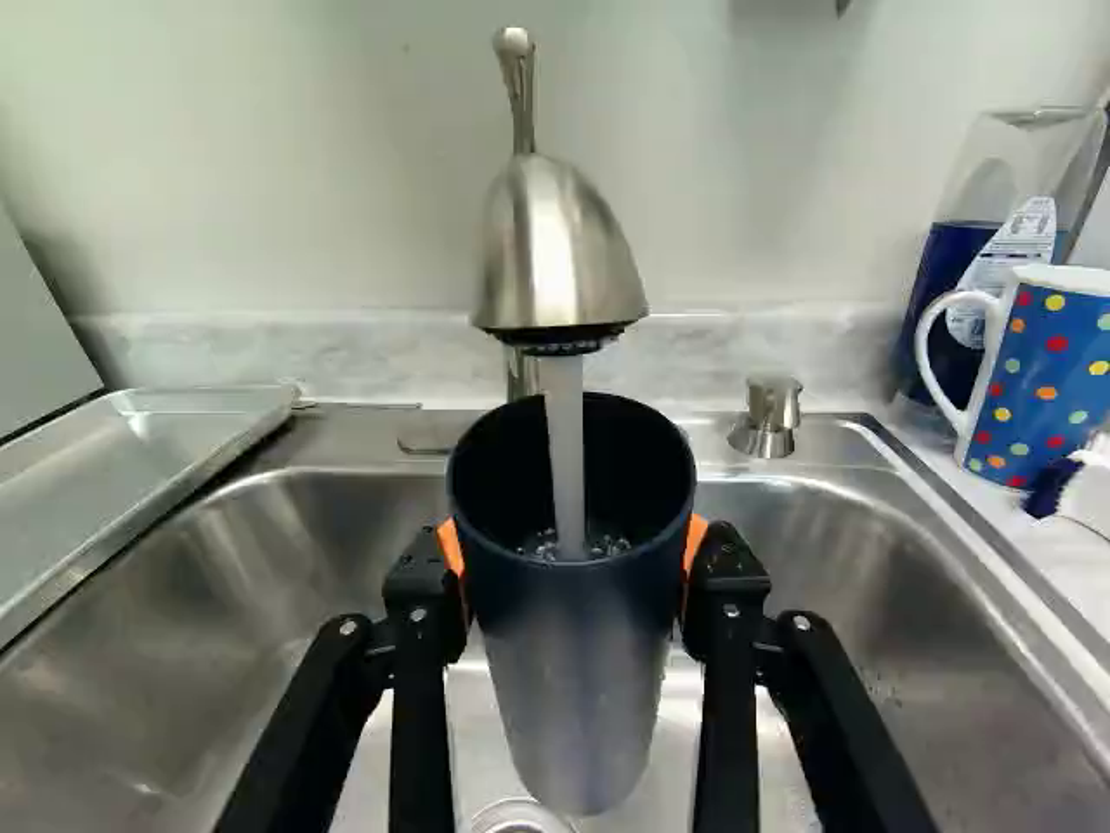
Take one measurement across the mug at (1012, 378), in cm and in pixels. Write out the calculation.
Real size: about 15.1 cm
Edge pixels: (1012, 269), (1012, 486)
Size in the image = 486 - 269 = 217 px
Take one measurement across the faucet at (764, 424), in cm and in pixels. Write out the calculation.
Real size: about 6.7 cm
Edge pixels: (757, 457), (777, 376)
Size in the image = sqrt((777 - 757)^2 + (457 - 376)^2) = 83 px
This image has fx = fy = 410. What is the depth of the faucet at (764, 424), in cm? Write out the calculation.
Distance from the camera = focal length * real size / size in the image = 410 * 6.7 / 83 = 33.1 cm
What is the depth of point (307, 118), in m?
0.352
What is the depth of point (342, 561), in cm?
38.3
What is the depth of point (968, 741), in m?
0.211
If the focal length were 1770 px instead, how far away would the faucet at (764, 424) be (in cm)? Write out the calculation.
Distance from the camera = focal length * real size / size in the image = 1770 * 6.7 / 83 = 142.9 cm
